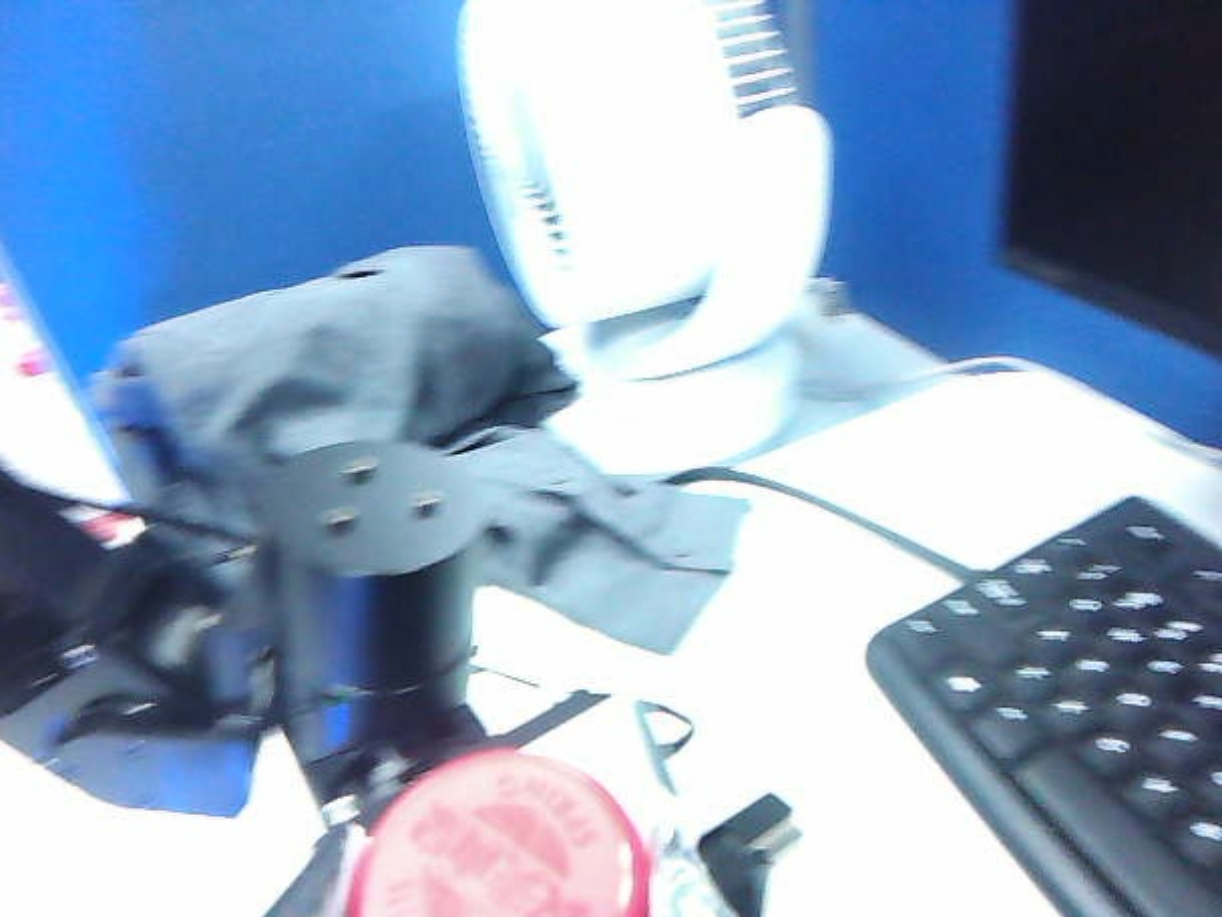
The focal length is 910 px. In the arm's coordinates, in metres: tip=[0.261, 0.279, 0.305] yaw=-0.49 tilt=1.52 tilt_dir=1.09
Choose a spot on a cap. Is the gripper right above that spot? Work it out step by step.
Cap: at (497, 869)
Going straight down, the gripper lands at: (504, 835)
Error right in the image ~ 0.000 m
Error up in the image ~ -0.007 m
Image right, in the arm's axes = (cos(yaw), sin(yaw)) = (cos(-0.49), sin(-0.49)) = (0.882, -0.471)
Image up, in the arm's axes = (-sin(yaw), cos(yaw)) = (0.471, 0.882)
Move = error right * image right + error up * image up = 0.000 * (0.882, -0.471) + (-0.007) * (0.471, 0.882) = (-0.003, -0.006) m
Goal = tip + move = (0.261, 0.279) + (-0.003, -0.006) = (0.258, 0.273) m
Distance to move = sqrt((-0.003)**2 + (-0.006)**2) = 0.007 m
Lined up (within 0.02 m)? 0.007 < 0.02, so yes
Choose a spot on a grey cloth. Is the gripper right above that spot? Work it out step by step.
Grey cloth: at (340, 360)
Going straight down, the gripper lands at: (504, 835)
Error right in the image ~ -0.147 m
Error up in the image ~ 0.368 m
Image right, in the arm's axes = (cos(yaw), sin(yaw)) = (cos(-0.49), sin(-0.49)) = (0.882, -0.471)
Image up, in the arm's axes = (-sin(yaw), cos(yaw)) = (0.471, 0.882)
Move = error right * image right + error up * image up = -0.147 * (0.882, -0.471) + 0.368 * (0.471, 0.882) = (0.044, 0.394) m
Goal = tip + move = (0.261, 0.279) + (0.044, 0.394) = (0.305, 0.673) m
Distance to move = sqrt(0.044**2 + 0.394**2) = 0.396 m
Lined up (within 0.02 m)? 0.396 >= 0.02, so no
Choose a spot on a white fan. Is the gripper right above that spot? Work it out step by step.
White fan: at (638, 202)
Going straight down, the gripper lands at: (504, 835)
Error right in the image ~ 0.014 m
Error up in the image ~ 0.433 m
Image right, in the arm's axes = (cos(yaw), sin(yaw)) = (cos(-0.49), sin(-0.49)) = (0.882, -0.471)
Image up, in the arm's axes = (-sin(yaw), cos(yaw)) = (0.471, 0.882)
Move = error right * image right + error up * image up = 0.014 * (0.882, -0.471) + 0.433 * (0.471, 0.882) = (0.216, 0.375) m
Goal = tip + move = (0.261, 0.279) + (0.216, 0.375) = (0.477, 0.654) m
Distance to move = sqrt(0.216**2 + 0.375**2) = 0.433 m
Lined up (within 0.02 m)? 0.433 >= 0.02, so no
